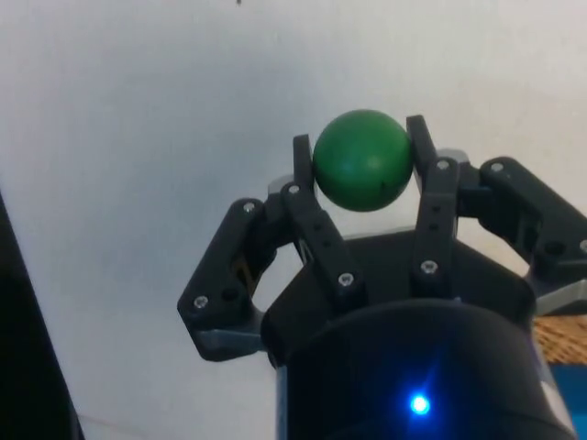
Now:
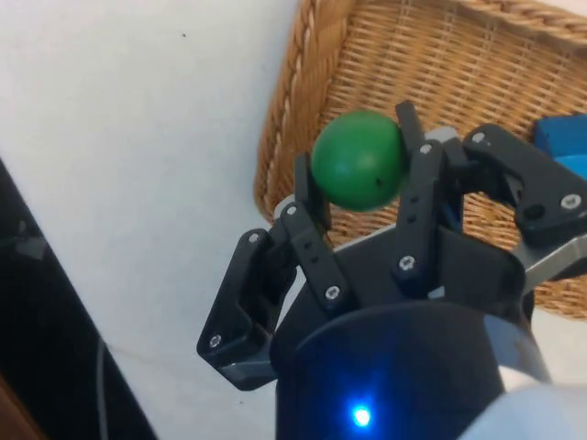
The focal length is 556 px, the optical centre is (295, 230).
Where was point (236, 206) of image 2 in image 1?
[259, 374]
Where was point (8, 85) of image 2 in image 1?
[74, 261]
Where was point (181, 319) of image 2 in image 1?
out of view
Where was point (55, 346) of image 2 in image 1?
out of view
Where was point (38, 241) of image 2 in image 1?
out of view
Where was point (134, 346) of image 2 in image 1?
out of view
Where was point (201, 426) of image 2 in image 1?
out of view
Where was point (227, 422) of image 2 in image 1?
out of view
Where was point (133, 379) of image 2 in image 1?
out of view
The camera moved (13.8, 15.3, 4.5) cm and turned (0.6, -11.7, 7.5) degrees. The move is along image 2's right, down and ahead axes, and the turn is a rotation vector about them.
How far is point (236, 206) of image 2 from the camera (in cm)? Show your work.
Match in image 1: (259, 374)
Lens distortion: small
Without the rotation = (259, 374) rotated by (-0.6, 11.7, -7.5) degrees = (393, 378)
Disparity in y = 378 - 206 = 172 px
Pixels from centre = 378 - 230 = 148 px
Depth = (focal length * move down - pixels from centre * move ahead) / disparity = (556 * 15.3 - 148 * 4.5) / 172 = (8506.8 - 666) / 172 = 7840.8 / 172 = 45.6 cm
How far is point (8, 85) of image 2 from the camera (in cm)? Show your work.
Match in image 1: (74, 261)
Lens distortion: small
Without the rotation = (74, 261) rotated by (-0.6, 11.7, -7.5) degrees = (203, 285)
Disparity in y = 285 - 85 = 200 px
Pixels from centre = 285 - 230 = 55 px
Depth = (focal length * move down - pixels from centre * move ahead) / disparity = (556 * 15.3 - 55 * 4.5) / 200 = (8506.8 - 247.5) / 200 = 8259.3 / 200 = 41.3 cm
